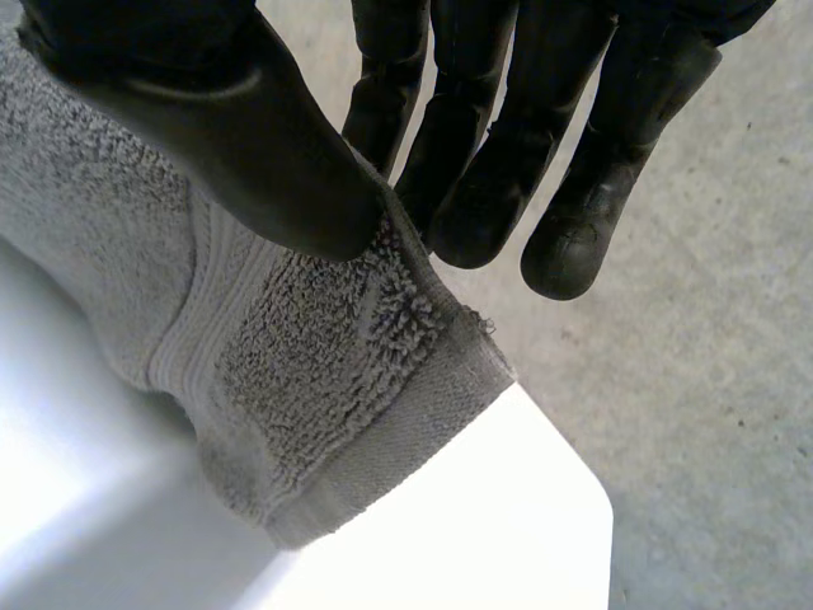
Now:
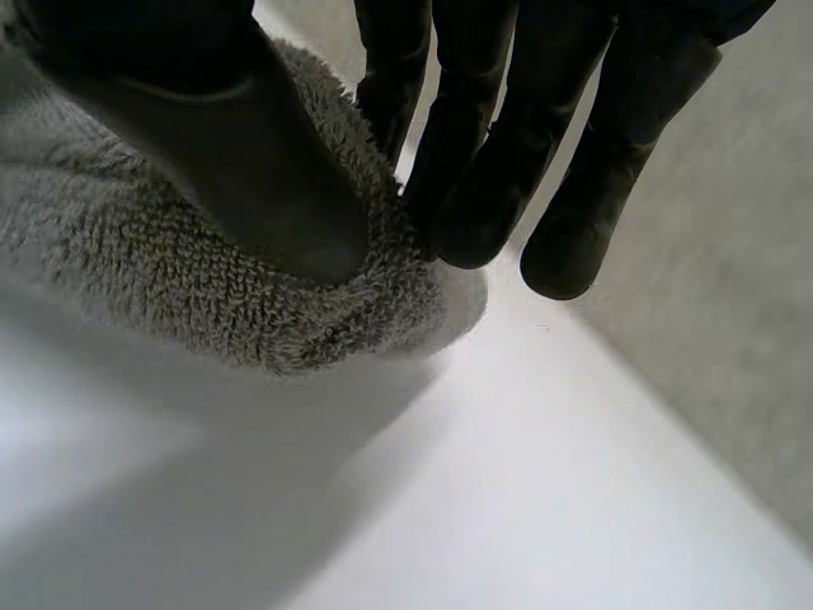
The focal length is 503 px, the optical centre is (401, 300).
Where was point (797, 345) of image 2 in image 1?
[596, 326]
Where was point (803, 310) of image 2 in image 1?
[601, 301]
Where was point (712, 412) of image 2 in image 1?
[540, 375]
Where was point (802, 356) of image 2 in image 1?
[599, 335]
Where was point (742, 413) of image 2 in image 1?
[560, 376]
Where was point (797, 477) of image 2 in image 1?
[592, 423]
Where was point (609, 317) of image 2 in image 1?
[470, 299]
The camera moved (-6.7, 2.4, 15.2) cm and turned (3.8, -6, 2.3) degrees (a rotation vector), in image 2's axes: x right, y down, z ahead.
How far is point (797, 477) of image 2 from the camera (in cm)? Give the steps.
In image 1: (592, 423)
Lens distortion: small
Corrected for the turn = (592, 423) rotated by (-3.8, 6, -2.3) degrees = (665, 456)
Disparity in x = 665 - 797 = -132 px
Pixels from centre = 665 - 401 = 264 px
Depth = (focal length * move right - pixels from centre * move ahead) / disparity = (503 * (-6.7) - 264 * 15.2) / (-132) = (-3370.1 - 4012.8) / (-132) = -7382.9 / (-132) = 55.9 cm
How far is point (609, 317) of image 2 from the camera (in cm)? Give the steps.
In image 1: (470, 299)
Lens distortion: small
Corrected for the turn = (470, 299) rotated by (-3.8, 6, -2.3) degrees = (525, 329)
Disparity in x = 525 - 609 = -84 px
Pixels from centre = 525 - 401 = 124 px
Depth = (focal length * move right - pixels from centre * move ahead) / disparity = (503 * (-6.7) - 124 * 15.2) / (-84) = (-3370.1 - 1884.8) / (-84) = -5254.9 / (-84) = 62.6 cm
